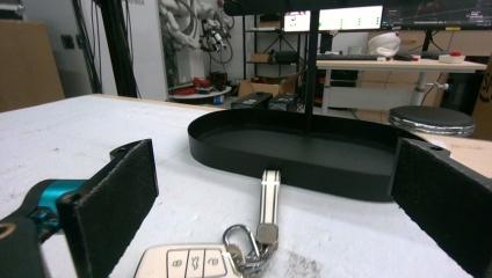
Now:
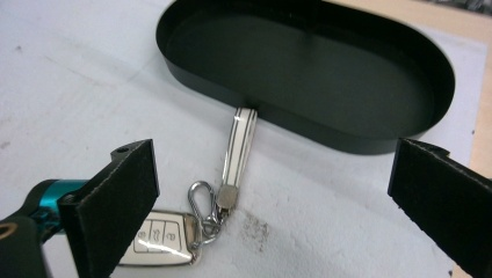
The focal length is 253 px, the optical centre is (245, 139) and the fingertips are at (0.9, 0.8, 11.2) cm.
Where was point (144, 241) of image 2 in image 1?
[180, 269]
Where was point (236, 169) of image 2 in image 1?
[271, 213]
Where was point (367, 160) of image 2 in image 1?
[392, 206]
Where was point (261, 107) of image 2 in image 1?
[285, 168]
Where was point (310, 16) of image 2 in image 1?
[305, 126]
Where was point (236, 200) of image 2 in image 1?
[276, 239]
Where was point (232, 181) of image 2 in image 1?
[269, 221]
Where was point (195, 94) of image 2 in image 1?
[219, 171]
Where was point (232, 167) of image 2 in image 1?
[268, 211]
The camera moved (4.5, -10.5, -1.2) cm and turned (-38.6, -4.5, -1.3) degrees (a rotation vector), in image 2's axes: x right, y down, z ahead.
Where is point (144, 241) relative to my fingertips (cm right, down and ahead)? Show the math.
Match in image 1: (180, 269)
Lens distortion: small
Corrected for the turn = (180, 269) rotated by (38.6, 4.5, 1.3) degrees = (206, 86)
Shift in y = 86 - 241 = -155 px
Pixels from centre = 86 - 139 = -53 px
Depth = (focal length * move down - pixels from centre * move ahead) / shift = (253 * (-10.5) - (-53) * (-1.2)) / (-155) = (-2656.5 - 63.6) / (-155) = -2720.1 / (-155) = 17.5 cm
Right of the camera = (x - centre x) * depth / focal length = (144 - 245) * 17.5 / 253 = -7.0 cm
Down from the camera = (y - centre y) * depth / focal length = (241 - 139) * 17.5 / 253 = 7.1 cm
Offset = (right, down, depth) - fingertips = (-7.0, 7.1, 17.5) - (0.9, 0.8, 11.2) = (-7.9, 6.3, 6.3) cm
Would the fingertips close on that exact spot? no
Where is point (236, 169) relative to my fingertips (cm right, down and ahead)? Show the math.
Match in image 1: (271, 213)
Lens distortion: small
Corrected for the turn = (271, 213) rotated by (38.6, 4.5, 1.3) degrees = (294, 36)
Shift in y = 36 - 169 = -133 px
Pixels from centre = 36 - 139 = -103 px
Depth = (focal length * move down - pixels from centre * move ahead) / shift = (253 * (-10.5) - (-103) * (-1.2)) / (-133) = (-2656.5 - 123.6) / (-133) = -2780.1 / (-133) = 20.9 cm
Right of the camera = (x - centre x) * depth / focal length = (236 - 245) * 20.9 / 253 = -0.7 cm
Down from the camera = (y - centre y) * depth / focal length = (169 - 139) * 20.9 / 253 = 2.5 cm
Offset = (right, down, depth) - fingertips = (-0.7, 2.5, 20.9) - (0.9, 0.8, 11.2) = (-1.6, 1.7, 9.7) cm
Would the fingertips close on that exact spot? no
